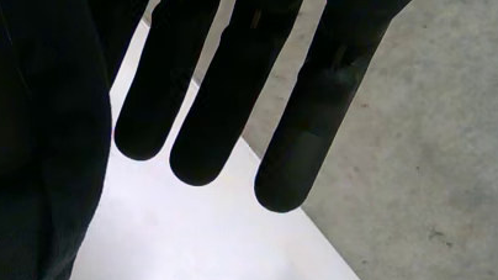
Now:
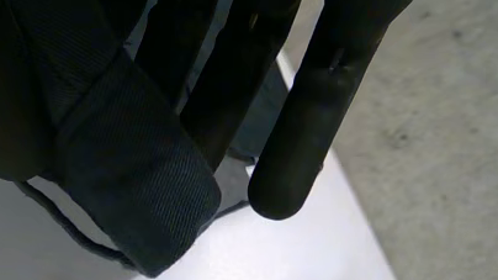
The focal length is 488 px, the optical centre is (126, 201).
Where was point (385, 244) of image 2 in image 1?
[319, 221]
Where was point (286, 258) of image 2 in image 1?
[231, 268]
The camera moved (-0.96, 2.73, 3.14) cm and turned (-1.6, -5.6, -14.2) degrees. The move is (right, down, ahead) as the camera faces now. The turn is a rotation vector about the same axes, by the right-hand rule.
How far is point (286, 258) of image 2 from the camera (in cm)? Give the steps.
Match in image 1: (231, 268)
Lens distortion: small
With the camera's turn undone = (231, 268) rotated by (1.6, 5.6, 14.2) degrees = (262, 286)
Disparity in y = 286 - 258 = 28 px
Pixels from centre = 286 - 201 = 85 px
Depth = (focal length * move down - pixels from centre * move ahead) / disparity = (488 * 2.73 - 85 * 3.14) / 28 = (1332.24 - 266.9) / 28 = 1065.34 / 28 = 38.0 cm
